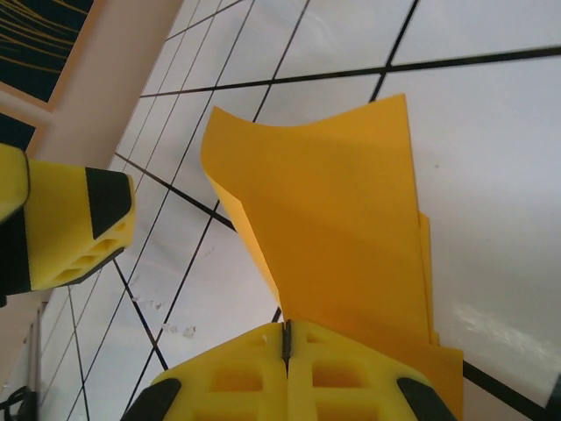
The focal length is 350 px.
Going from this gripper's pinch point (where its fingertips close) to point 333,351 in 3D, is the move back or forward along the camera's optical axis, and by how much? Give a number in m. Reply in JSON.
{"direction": "back", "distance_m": 0.020}

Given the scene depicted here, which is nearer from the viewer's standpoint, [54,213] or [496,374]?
[496,374]

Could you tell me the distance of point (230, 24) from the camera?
0.348 m

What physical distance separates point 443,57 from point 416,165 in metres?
0.047

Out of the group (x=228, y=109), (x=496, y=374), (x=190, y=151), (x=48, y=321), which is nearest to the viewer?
(x=496, y=374)

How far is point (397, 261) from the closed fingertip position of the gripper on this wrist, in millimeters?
51

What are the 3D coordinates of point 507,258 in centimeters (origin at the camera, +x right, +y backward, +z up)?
(6.5, -9.8, -1.3)

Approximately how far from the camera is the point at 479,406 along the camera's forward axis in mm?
92

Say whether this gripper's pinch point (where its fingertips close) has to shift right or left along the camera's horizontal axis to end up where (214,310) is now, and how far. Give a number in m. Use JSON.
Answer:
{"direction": "left", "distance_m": 0.040}

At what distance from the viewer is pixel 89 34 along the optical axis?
54.2cm

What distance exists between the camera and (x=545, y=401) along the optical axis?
0.083 metres

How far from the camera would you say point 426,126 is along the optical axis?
0.437ft

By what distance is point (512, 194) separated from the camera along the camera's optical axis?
10.3 centimetres

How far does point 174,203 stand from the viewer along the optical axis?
0.299 meters

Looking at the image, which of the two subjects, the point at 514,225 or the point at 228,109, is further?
the point at 228,109

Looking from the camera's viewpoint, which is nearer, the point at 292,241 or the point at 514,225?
the point at 514,225

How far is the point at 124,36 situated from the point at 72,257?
55.5 centimetres

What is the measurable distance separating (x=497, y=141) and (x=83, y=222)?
0.153 m

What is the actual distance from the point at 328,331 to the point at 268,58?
0.226m

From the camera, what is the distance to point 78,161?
0.569 metres

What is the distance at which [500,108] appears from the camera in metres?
0.114

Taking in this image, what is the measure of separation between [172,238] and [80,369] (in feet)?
0.613

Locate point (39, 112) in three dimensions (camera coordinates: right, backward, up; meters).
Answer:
(-0.372, -0.531, 0.157)

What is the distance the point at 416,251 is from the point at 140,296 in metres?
0.242

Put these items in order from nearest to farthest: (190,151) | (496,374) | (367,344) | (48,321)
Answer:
(496,374), (367,344), (190,151), (48,321)

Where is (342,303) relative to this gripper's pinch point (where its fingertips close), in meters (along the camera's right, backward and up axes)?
(0.021, -0.034, 0.002)

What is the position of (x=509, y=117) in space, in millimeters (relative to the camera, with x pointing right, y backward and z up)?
(74, -111, 31)
